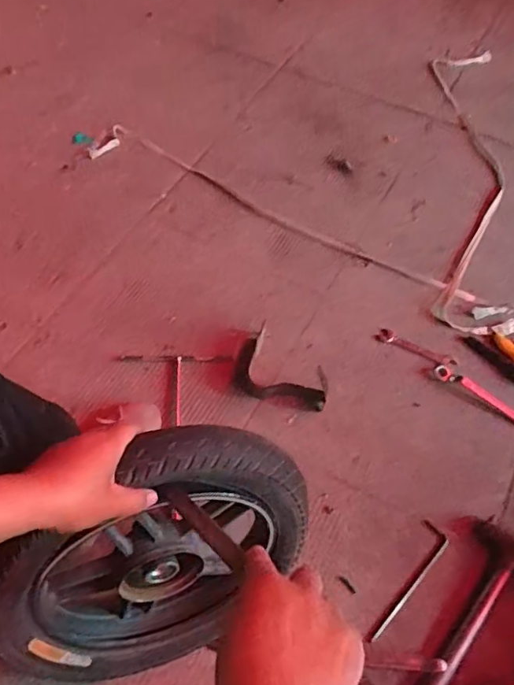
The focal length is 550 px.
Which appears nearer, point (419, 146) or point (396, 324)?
point (396, 324)

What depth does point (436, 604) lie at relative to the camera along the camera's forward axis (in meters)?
0.72

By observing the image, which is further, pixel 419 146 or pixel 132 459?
pixel 419 146

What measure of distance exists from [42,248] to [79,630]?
0.72 m

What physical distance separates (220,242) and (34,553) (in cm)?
73.3

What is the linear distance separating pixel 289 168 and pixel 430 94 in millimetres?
457

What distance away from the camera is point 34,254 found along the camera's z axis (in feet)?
3.52

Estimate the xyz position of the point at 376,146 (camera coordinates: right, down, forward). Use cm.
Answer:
(26.7, -43.7, 122.6)

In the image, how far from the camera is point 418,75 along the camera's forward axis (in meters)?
1.39

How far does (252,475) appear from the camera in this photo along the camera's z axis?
54.7 centimetres

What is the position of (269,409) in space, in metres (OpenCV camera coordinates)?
(0.020, 0.108, 0.875)

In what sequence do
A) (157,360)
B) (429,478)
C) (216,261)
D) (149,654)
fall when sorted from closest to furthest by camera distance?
1. (149,654)
2. (429,478)
3. (157,360)
4. (216,261)

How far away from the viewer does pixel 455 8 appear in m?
1.46

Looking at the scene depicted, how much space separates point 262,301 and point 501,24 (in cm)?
117.0

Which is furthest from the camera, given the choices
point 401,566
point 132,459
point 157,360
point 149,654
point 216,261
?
point 216,261

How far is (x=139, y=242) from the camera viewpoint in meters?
1.08

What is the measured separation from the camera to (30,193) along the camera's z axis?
1148mm

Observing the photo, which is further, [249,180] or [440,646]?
[249,180]

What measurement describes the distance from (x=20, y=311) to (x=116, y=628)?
0.59 m

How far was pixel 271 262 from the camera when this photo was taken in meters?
1.06

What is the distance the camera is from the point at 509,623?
2.351ft

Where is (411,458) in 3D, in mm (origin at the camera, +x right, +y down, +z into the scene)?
(241, 181, 854)

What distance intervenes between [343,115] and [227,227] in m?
0.42
